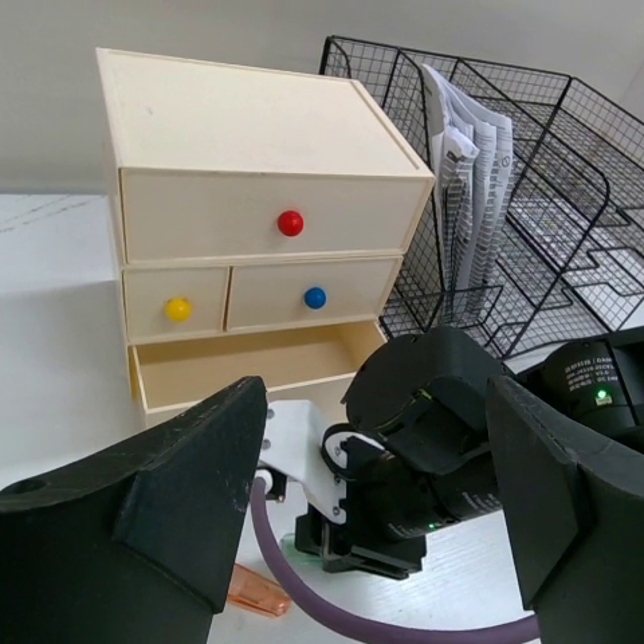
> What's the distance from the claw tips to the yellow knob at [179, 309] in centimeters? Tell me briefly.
It measures 29.8 cm.
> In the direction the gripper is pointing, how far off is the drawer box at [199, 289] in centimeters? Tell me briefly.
Approximately 19.7 cm.
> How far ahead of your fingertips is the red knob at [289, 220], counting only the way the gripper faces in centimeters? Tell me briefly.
The red knob at [289, 220]: 22.0 cm.
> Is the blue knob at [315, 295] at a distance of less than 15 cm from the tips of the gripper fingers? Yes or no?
No
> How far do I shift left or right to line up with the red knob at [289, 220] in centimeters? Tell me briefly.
Probably 6.9 cm left.
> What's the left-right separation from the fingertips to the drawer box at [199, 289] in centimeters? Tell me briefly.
Probably 14.2 cm left.
